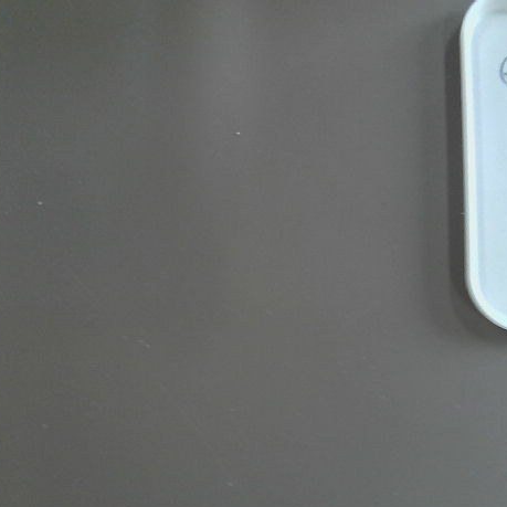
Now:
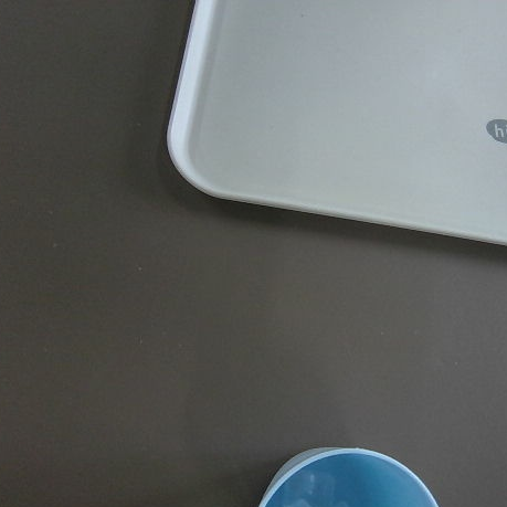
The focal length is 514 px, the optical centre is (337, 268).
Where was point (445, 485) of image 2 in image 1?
out of view
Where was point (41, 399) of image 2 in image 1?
out of view
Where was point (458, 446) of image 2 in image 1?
out of view
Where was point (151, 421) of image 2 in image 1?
out of view
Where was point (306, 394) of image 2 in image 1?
out of view
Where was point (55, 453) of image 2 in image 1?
out of view
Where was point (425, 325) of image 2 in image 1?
out of view
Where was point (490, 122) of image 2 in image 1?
out of view
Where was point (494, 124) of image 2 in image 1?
out of view
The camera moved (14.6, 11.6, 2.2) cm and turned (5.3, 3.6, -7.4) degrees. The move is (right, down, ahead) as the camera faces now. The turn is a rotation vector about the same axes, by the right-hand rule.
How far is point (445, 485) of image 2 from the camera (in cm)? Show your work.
In image 1: out of view, so can't triangulate
Depth: about 27.9 cm
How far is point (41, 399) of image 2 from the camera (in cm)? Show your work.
In image 1: out of view, so can't triangulate
Depth: about 25.4 cm
